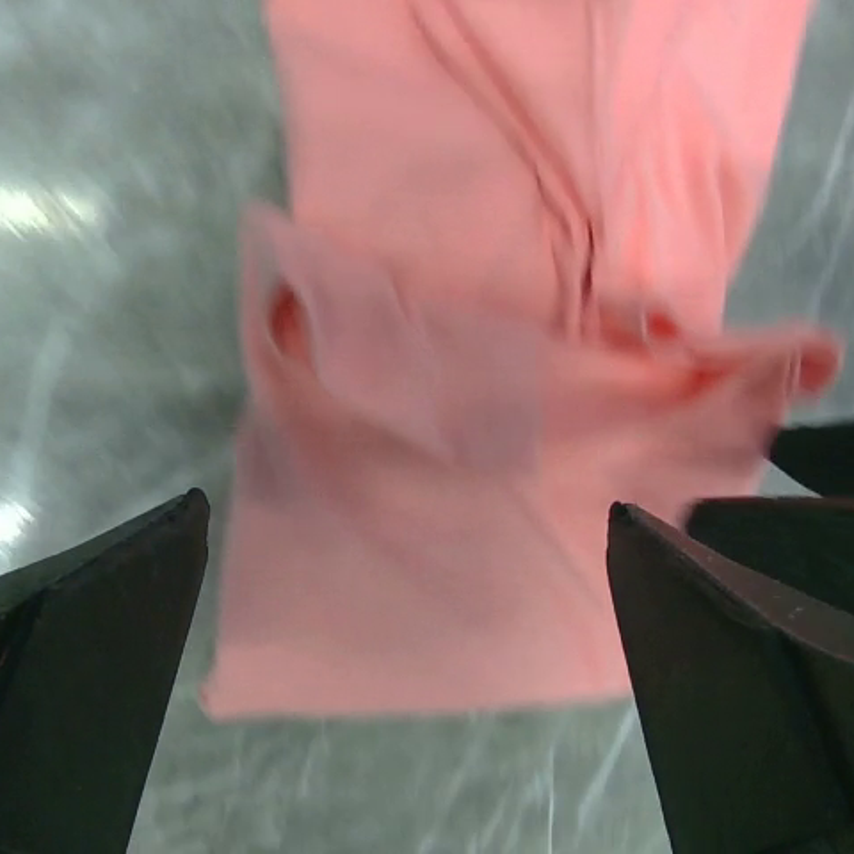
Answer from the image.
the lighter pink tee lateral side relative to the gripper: Right.
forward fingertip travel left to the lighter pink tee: 9 centimetres.
